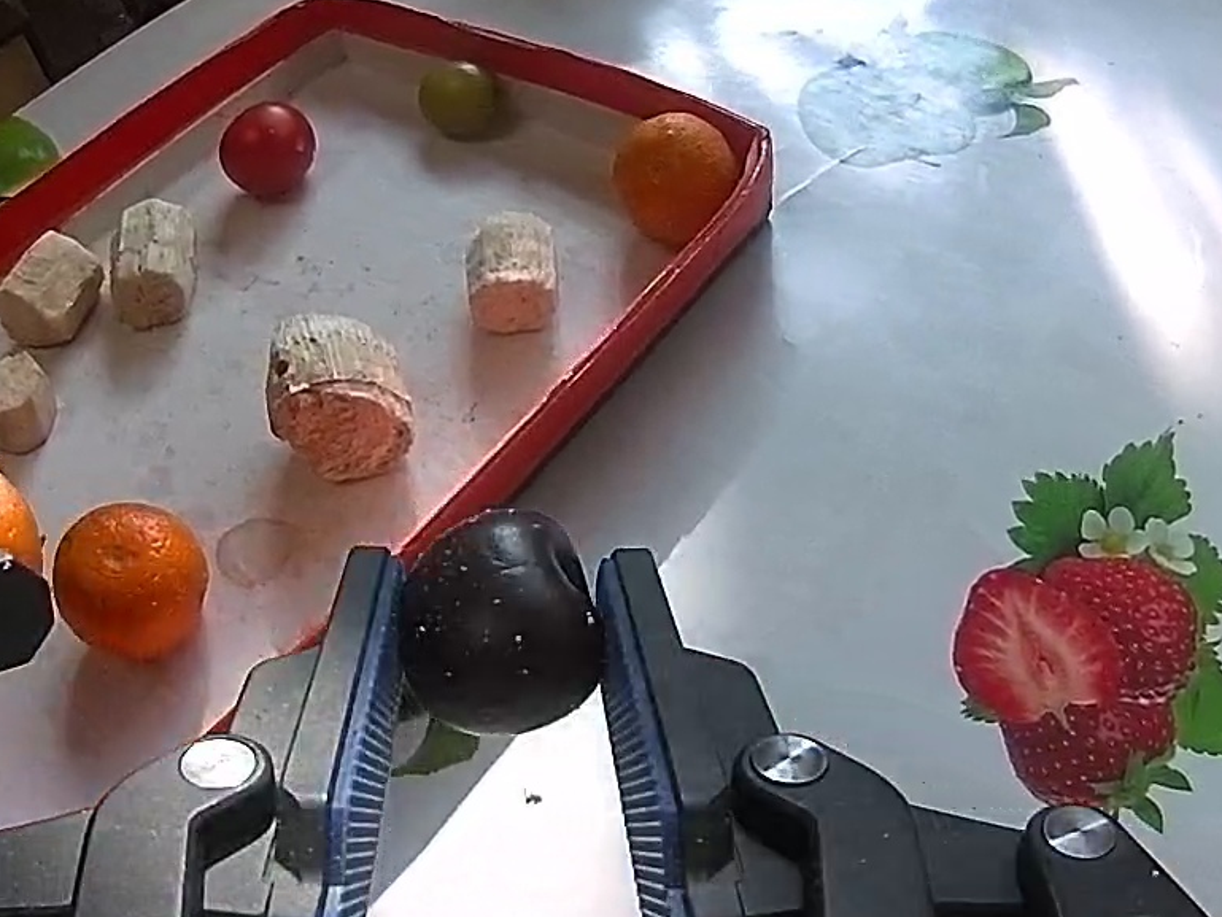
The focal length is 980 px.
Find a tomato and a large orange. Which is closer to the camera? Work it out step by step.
Tomato: pixel (269, 145), depth ~ 30.9 cm
Large orange: pixel (674, 174), depth ~ 25.6 cm
Comparison: 25.6 < 30.9
Closer: large orange
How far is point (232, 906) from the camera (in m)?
0.07
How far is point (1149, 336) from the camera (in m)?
0.22
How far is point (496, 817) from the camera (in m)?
0.18
